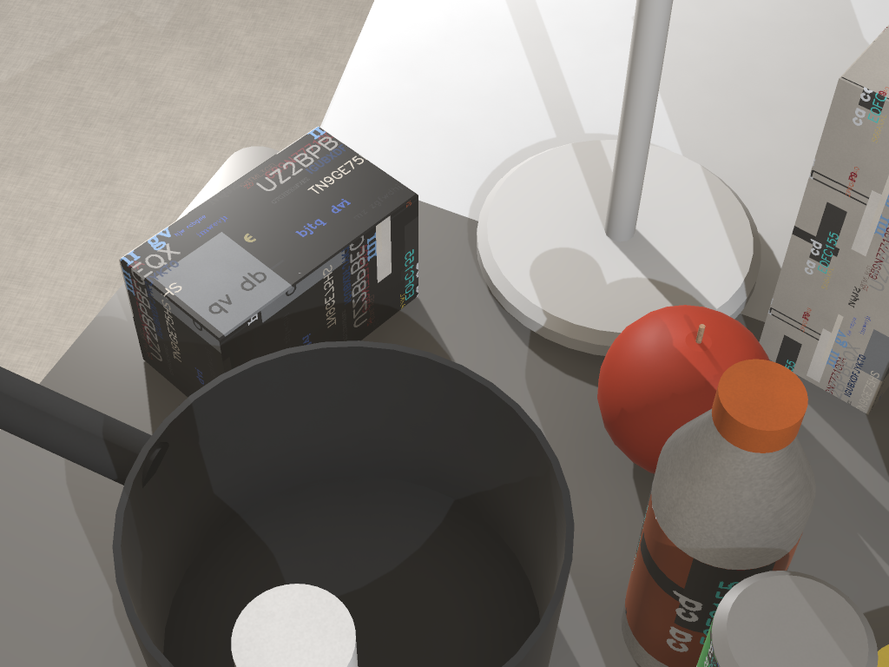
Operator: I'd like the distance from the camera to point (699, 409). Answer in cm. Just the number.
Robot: 59.0
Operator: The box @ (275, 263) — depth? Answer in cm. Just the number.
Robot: 62.4
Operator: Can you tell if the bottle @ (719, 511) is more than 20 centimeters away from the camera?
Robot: yes
